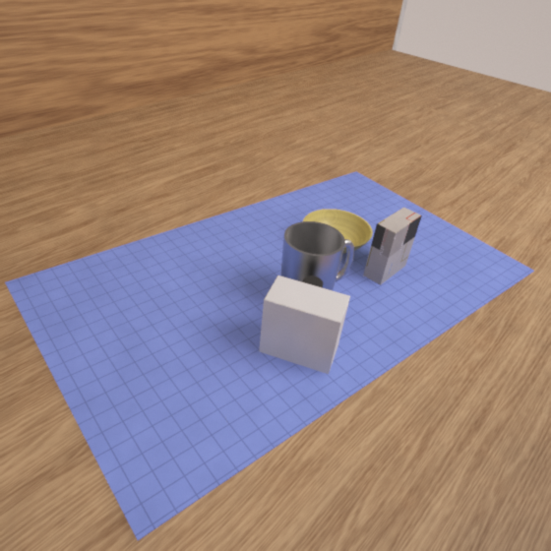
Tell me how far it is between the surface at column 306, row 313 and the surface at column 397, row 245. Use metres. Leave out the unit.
0.220
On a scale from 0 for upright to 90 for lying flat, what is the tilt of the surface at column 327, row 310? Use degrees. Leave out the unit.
90
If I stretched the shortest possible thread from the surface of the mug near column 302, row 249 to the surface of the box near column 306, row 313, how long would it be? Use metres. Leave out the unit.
0.035
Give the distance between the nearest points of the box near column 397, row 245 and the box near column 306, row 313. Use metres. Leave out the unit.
0.148
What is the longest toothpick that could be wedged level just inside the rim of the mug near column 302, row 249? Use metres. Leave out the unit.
0.070
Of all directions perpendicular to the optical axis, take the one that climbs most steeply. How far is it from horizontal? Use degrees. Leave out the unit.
51
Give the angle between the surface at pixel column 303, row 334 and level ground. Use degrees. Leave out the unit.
90
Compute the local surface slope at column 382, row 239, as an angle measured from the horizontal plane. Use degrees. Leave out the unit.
90
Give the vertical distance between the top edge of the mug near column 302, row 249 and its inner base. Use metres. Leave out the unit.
0.093
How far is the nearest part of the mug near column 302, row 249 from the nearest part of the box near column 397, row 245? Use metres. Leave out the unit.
0.043
